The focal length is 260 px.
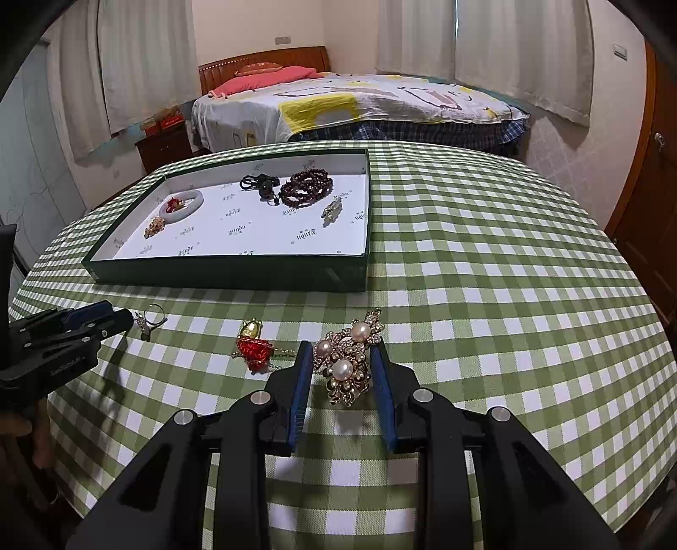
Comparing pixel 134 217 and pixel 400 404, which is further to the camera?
pixel 134 217

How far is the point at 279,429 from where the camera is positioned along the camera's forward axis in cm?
6.3

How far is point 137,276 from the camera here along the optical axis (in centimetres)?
19.5

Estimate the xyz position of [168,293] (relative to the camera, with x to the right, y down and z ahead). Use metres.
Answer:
(-0.157, 0.009, 0.197)

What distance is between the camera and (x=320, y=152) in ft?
1.012

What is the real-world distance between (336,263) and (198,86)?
2.586 m

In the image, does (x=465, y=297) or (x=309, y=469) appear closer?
(x=309, y=469)

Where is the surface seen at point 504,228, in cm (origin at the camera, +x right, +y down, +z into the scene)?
(17.7, -5.9, 23.7)

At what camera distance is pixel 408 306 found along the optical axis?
17.7 centimetres

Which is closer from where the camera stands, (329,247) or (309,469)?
(309,469)

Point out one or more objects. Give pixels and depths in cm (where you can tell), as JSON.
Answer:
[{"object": "rose pendant", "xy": [254, 344], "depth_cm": 14.8}, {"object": "wooden door", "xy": [651, 212]}, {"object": "tray", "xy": [227, 270], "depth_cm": 17.9}]

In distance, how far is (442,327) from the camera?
0.163 metres

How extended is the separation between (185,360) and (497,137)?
1463mm

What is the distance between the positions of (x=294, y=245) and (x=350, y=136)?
0.538 m

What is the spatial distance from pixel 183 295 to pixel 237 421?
174 millimetres

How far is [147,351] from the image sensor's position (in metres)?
0.156

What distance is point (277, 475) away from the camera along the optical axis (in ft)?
0.343

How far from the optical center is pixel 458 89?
107.9 cm
